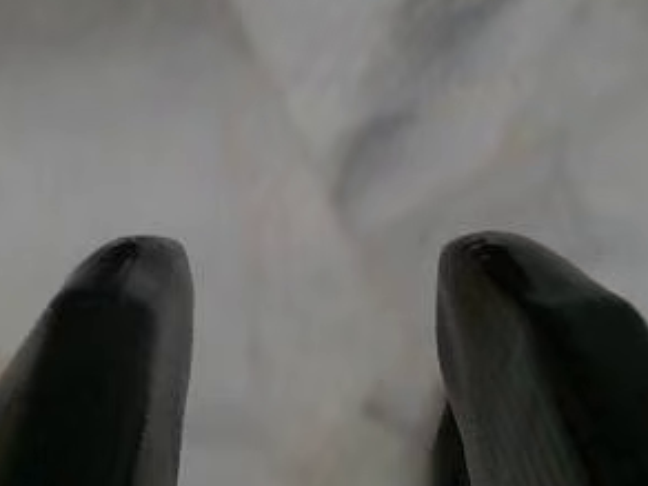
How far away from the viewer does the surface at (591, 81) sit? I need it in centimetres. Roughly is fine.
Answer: 67
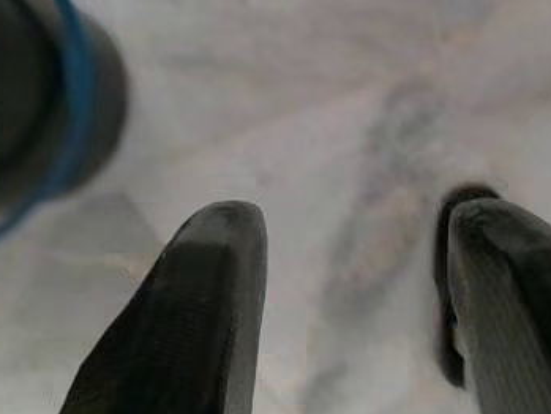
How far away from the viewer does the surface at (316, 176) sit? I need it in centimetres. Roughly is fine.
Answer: 65
